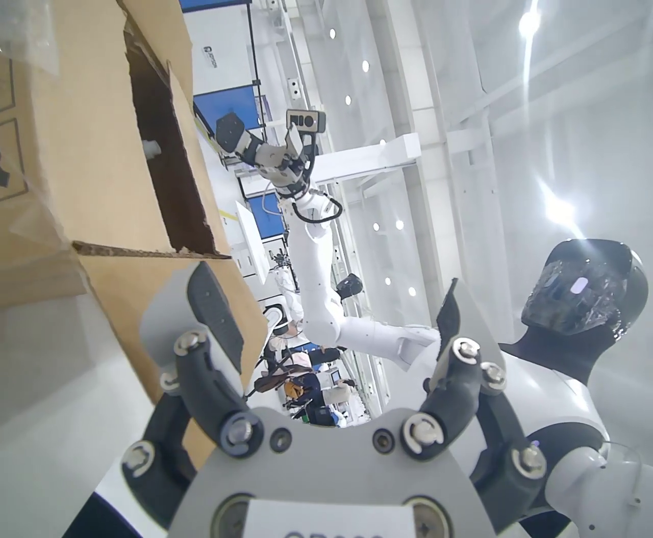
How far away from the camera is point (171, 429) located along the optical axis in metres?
0.07

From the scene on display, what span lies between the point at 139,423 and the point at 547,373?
607 millimetres

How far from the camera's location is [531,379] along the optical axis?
1.167ft

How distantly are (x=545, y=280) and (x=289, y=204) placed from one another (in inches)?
20.95

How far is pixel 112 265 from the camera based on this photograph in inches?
4.49

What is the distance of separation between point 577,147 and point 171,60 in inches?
207.68

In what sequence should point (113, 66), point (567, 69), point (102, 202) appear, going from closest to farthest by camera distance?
point (102, 202), point (113, 66), point (567, 69)

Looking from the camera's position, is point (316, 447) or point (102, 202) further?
point (102, 202)

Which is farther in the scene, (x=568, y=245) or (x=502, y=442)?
(x=568, y=245)

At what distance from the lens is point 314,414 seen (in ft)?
13.05

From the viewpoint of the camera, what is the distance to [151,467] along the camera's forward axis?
0.197 feet

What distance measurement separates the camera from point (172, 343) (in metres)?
0.08

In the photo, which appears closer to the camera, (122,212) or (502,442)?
(502,442)

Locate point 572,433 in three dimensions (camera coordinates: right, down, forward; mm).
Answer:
(319, 221, 292)

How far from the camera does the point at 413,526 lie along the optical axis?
4.3cm

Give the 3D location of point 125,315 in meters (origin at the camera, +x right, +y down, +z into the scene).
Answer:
(-0.096, 0.022, 0.109)

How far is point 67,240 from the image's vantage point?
0.09m

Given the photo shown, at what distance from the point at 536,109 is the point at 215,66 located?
476.1 centimetres

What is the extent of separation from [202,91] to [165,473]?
443.0 centimetres

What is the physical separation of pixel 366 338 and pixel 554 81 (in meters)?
5.16

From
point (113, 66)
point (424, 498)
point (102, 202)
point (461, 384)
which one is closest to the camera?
point (424, 498)

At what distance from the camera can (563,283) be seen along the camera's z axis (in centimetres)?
43.7

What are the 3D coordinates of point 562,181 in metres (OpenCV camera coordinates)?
(3.690, -1.399, 3.682)
